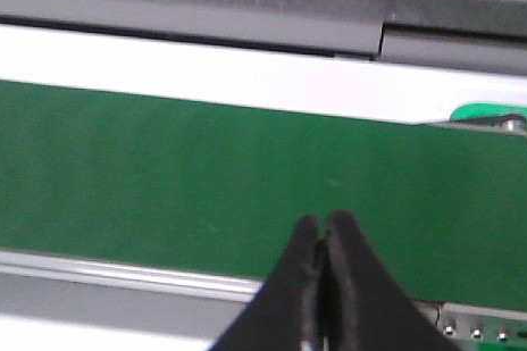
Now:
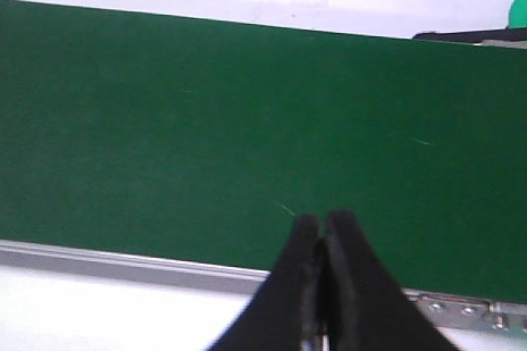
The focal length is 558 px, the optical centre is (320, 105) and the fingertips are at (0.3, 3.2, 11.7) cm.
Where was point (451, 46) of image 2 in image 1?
[402, 124]
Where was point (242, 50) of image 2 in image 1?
[223, 121]
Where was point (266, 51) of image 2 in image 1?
[243, 122]
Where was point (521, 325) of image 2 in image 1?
[468, 329]
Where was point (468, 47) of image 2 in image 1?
[415, 125]
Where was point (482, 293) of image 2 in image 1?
[434, 295]
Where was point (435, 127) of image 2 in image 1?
[390, 178]
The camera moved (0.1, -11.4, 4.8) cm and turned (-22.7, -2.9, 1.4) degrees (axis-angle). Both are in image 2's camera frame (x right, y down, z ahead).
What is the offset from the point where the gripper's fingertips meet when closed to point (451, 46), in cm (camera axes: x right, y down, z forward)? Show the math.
Same point in image 1: (402, 124)
Lens distortion: small
With the camera's turn undone = (402, 124) rotated by (22.7, 2.9, -1.4) degrees = (436, -110)
Shift in y = -110 - 46 = -156 px
Pixels from centre = -110 - 105 = -215 px
Depth = (focal length * move down - pixels from centre * move ahead) / shift = (558 * (-11.4) - (-215) * 4.8) / (-156) = (-6361.2 - (-1032)) / (-156) = -5329.2 / (-156) = 34.2 cm
Right of the camera = (x - centre x) * depth / focal length = (451 - 320) * 34.2 / 558 = 8.0 cm
Down from the camera = (y - centre y) * depth / focal length = (46 - 105) * 34.2 / 558 = -3.6 cm
Offset = (right, down, depth) - fingertips = (8.0, -3.6, 34.2) - (0.3, 3.2, 11.7) = (7.7, -6.8, 22.5) cm
Is that point where the fingertips would close? no
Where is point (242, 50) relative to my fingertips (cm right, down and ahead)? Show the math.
Same point in image 1: (223, 121)
Lens distortion: small
With the camera's turn undone = (223, 121) rotated by (22.7, 2.9, -1.4) degrees = (244, -107)
Shift in y = -107 - 50 = -157 px
Pixels from centre = -107 - 105 = -212 px
Depth = (focal length * move down - pixels from centre * move ahead) / shift = (558 * (-11.4) - (-212) * 4.8) / (-157) = (-6361.2 - (-1017.6)) / (-157) = -5343.6 / (-157) = 34.0 cm
Right of the camera = (x - centre x) * depth / focal length = (242 - 320) * 34.0 / 558 = -4.8 cm
Down from the camera = (y - centre y) * depth / focal length = (50 - 105) * 34.0 / 558 = -3.4 cm
Offset = (right, down, depth) - fingertips = (-4.8, -3.4, 34.0) - (0.3, 3.2, 11.7) = (-5.1, -6.6, 22.3) cm
Is that point where the fingertips would close? no
